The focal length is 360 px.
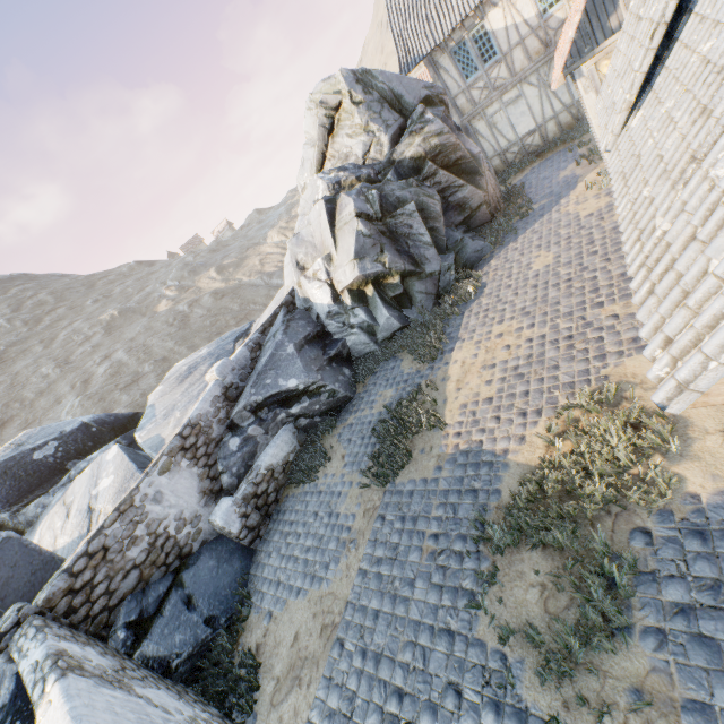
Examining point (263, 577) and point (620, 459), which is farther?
point (263, 577)

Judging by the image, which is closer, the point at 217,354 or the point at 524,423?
the point at 524,423

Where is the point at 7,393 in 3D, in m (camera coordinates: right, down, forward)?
(-45.83, 4.02, 46.78)

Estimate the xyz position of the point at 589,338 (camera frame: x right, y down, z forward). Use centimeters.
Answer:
(417, -42, 662)

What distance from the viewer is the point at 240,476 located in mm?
9422

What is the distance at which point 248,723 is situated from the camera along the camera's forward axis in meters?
5.59

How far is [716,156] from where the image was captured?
218cm

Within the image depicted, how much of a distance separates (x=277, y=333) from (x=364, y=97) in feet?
28.5

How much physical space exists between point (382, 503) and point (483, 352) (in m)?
4.05

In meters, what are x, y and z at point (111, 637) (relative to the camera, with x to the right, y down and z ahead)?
(-4.70, 5.17, 6.79)

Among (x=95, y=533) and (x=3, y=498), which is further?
(x=3, y=498)

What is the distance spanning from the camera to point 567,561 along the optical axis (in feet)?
13.9

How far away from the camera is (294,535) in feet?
26.5

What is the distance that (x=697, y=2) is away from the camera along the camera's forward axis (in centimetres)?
342

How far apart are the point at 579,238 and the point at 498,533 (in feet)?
25.5

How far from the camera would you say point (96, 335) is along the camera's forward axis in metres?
55.9

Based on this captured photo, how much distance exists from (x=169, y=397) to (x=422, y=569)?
41.9 feet

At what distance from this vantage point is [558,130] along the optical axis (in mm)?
14852

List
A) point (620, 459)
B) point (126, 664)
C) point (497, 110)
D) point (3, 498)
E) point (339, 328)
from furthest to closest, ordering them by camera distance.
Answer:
point (497, 110) → point (3, 498) → point (339, 328) → point (126, 664) → point (620, 459)

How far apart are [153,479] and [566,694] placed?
824 cm

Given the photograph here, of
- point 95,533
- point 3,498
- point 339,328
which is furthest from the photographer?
point 3,498

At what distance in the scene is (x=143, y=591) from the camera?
7422 millimetres

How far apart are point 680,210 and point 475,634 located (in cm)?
489
